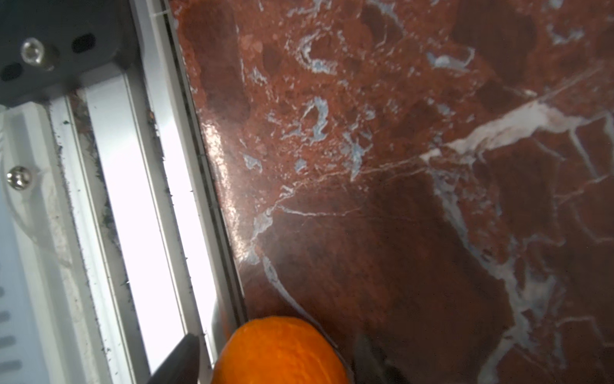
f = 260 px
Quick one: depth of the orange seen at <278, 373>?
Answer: 0.074 m.
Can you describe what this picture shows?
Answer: A round orange object sits at the bottom edge between dark gripper fingers, beside metal rails with screws and a reddish-brown, white-veined stone surface.
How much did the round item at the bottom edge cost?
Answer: The photo can't tell us its price.
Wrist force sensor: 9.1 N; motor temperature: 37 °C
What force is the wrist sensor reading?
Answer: 9.1 N
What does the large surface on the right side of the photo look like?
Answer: Polished reddish-brown stone with pale veins
